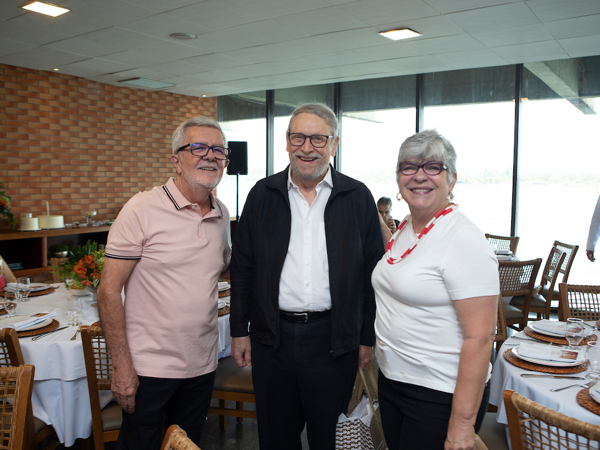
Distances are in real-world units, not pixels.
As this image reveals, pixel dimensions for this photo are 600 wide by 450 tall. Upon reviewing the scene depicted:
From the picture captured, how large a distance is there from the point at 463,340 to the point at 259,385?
90cm

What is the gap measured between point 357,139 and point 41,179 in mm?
5049

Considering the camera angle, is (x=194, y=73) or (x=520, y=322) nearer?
(x=520, y=322)

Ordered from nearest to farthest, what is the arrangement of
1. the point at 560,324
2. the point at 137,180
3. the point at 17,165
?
the point at 560,324, the point at 17,165, the point at 137,180

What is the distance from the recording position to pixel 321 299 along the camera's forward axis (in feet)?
6.09

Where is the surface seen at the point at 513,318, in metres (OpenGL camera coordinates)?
(2.00, -0.87, -4.19)

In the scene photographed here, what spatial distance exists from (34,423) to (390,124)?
654 centimetres

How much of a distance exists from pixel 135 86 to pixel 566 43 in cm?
638

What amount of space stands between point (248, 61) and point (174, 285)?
189 inches

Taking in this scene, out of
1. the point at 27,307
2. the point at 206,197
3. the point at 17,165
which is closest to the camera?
the point at 206,197

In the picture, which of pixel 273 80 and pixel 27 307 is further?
pixel 273 80

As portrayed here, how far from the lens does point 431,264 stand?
1.46 m

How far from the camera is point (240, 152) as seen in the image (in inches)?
307

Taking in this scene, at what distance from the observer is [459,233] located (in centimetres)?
145

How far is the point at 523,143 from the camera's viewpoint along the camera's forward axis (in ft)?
21.4

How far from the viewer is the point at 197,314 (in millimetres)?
1910

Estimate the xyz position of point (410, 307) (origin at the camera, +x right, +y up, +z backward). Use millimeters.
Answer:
(374, -280, -1517)

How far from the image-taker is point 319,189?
1.97m

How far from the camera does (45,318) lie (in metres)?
2.67

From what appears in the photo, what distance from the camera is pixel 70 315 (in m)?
2.77

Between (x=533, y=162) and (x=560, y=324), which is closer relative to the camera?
(x=560, y=324)

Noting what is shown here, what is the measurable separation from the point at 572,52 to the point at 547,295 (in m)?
3.05

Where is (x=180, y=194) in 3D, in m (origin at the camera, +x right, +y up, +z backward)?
(-0.52, 0.13, -1.97)
